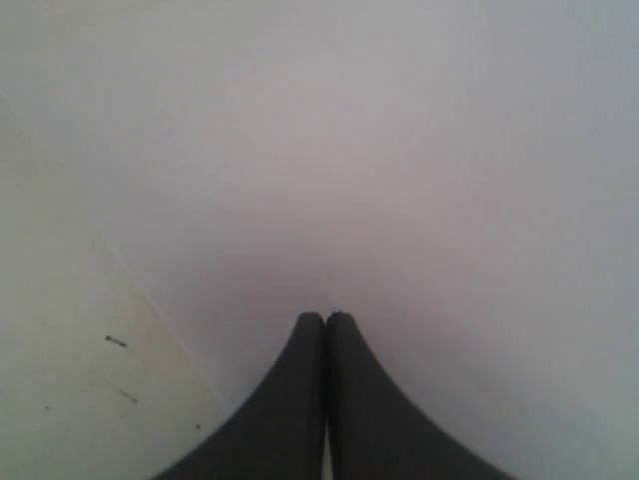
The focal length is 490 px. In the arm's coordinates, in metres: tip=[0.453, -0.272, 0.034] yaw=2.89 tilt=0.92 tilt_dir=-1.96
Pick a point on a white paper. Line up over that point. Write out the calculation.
White paper: at (418, 149)
Where the gripper would land: (315, 363)
Gap right in the picture ≈ 0.035 m
Gap up in the picture ≈ 0.075 m
Picture right, in the arm's axes = (cos(yaw), sin(yaw)) = (cos(2.89), sin(2.89)) = (-0.969, 0.249)
Picture up, in the arm's axes = (-sin(yaw), cos(yaw)) = (-0.249, -0.969)
Move = gap right × picture right + gap up × picture up = 0.035 × (-0.969, 0.249) + 0.075 × (-0.249, -0.969) = (-0.053, -0.064) m
Goal = tip + move = (0.453, -0.272) + (-0.053, -0.064) = (0.400, -0.336) m
Distance to move = √((-0.053)² + (-0.064)²) = 0.083 m
Lined up already (within 0.02 m)? 0.083 ≥ 0.02, so no
